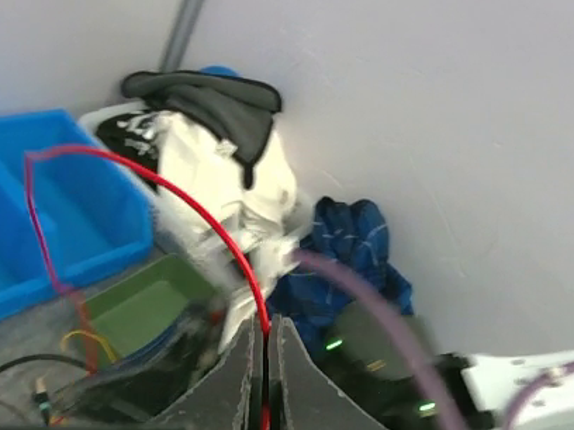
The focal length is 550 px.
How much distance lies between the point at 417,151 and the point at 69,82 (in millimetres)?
535

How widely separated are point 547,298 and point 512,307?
50mm

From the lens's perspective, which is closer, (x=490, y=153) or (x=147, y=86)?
(x=490, y=153)

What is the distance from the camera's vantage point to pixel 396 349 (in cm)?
30.9

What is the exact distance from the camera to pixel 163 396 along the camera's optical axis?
0.35 meters

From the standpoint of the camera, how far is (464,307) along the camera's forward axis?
84.3cm

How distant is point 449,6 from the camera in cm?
74.0

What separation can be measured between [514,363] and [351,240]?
39.4 cm

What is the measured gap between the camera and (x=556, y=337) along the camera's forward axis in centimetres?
78.1

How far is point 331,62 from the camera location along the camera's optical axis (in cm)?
85.0

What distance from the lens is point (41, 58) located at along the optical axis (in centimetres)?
78.1

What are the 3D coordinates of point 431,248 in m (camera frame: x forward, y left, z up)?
(0.845, -0.220, -0.051)

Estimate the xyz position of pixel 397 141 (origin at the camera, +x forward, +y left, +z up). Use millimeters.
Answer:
(828, -162, 108)

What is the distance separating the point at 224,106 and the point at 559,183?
0.48m

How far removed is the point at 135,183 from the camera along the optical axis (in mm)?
760

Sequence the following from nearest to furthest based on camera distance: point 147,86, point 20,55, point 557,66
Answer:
point 557,66 → point 20,55 → point 147,86

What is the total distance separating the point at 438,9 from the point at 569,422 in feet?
1.81

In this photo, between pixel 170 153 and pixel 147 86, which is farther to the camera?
pixel 147 86

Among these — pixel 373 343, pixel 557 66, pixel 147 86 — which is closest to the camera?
pixel 373 343

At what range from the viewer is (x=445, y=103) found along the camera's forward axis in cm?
77.7

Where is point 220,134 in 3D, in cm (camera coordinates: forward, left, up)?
(83.3, 10.0, 11.9)

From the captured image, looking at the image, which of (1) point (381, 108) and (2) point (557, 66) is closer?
(2) point (557, 66)

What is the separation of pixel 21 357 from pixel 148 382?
0.34 meters
